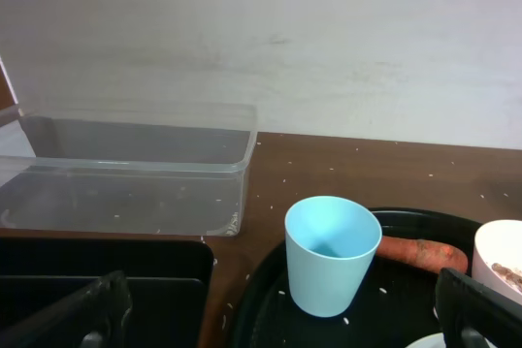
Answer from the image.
(1) For the gripper to distance itself from the round black tray seen at (407,297), does it need to move left or right?
Solution: left
(2) If the gripper has to get away from the round black tray seen at (407,297), which way should it move vertically in the image, down or up?
Solution: up
(3) Which way in the frame, right or left, does the carrot seen at (422,253) need to be nudged to align with the gripper?
Solution: left
(4) Is 40 cm of forward travel too little to carry the fingertips to the point where they line up with the carrot seen at (422,253)? Write 1 for yes and 0 for no.
Solution: 0
(5) If we drive the gripper forward 9 cm, do the fingertips stop short of the point where they'd be even with the round black tray seen at (407,297)? Write 1 for yes and 0 for no.
Solution: 1
